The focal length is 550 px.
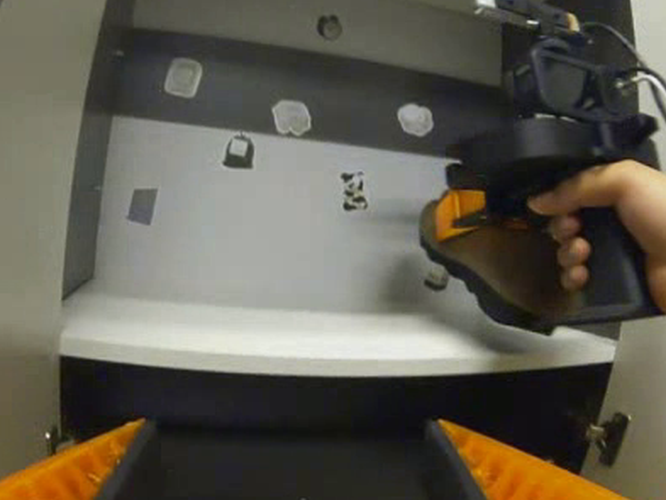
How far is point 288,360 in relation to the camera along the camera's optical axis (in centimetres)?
35.9

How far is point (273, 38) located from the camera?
0.586 m

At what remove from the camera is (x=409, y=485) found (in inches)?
19.13

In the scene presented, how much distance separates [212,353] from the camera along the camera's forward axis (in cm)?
34.6

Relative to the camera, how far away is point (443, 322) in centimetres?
55.5

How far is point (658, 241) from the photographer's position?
240 millimetres

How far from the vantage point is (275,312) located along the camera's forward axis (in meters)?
0.508

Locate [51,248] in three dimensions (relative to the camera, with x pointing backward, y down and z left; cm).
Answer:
(-27.5, 0.2, 15.7)

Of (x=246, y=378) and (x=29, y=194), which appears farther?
(x=246, y=378)

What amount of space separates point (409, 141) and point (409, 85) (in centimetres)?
8.1

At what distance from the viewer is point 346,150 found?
2.066 ft

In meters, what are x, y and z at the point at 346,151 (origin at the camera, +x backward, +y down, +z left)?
(-0.630, -0.131, -0.017)

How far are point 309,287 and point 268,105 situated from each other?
0.246 metres

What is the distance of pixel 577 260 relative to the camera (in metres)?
0.289

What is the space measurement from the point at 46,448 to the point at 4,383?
0.102 metres

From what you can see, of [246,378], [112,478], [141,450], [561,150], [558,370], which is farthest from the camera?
[246,378]

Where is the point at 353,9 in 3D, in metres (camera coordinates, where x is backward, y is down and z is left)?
(-0.605, -0.334, -0.029)

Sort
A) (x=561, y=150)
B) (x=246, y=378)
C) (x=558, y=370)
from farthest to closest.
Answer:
(x=246, y=378) > (x=558, y=370) > (x=561, y=150)

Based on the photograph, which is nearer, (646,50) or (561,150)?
(561,150)

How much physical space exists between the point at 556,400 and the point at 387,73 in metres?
0.471

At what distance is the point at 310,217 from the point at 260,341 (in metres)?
0.266

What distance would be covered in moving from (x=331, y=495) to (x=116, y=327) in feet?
0.864

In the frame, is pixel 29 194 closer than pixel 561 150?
Yes
